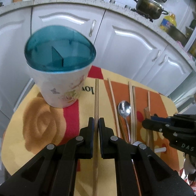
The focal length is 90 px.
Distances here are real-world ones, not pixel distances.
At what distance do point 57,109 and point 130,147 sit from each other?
0.169 meters

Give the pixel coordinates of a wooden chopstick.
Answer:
[96, 96]

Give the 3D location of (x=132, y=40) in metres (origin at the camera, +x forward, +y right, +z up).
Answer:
(0.444, 0.209, 0.340)

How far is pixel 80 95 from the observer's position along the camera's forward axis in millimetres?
229

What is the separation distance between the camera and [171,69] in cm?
55.0

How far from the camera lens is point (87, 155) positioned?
6.6 cm

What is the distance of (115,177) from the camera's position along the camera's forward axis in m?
0.134

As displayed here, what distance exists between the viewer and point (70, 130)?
0.172 meters

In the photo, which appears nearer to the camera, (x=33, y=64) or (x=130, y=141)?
(x=33, y=64)

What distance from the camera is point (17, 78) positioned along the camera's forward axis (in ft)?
1.426

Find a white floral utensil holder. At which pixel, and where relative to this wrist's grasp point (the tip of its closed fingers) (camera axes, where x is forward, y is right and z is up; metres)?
(60, 89), offset (0.001, -0.052, 0.049)

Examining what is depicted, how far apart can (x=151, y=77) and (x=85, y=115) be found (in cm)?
68.1

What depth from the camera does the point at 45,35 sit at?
129mm

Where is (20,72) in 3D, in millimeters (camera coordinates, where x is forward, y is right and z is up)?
(446, -524, 177)

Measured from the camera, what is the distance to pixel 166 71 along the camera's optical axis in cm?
57.5

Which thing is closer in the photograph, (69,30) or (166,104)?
(69,30)

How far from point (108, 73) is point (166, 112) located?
0.934ft

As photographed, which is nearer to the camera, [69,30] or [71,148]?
[71,148]

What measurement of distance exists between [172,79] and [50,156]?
93.7 cm
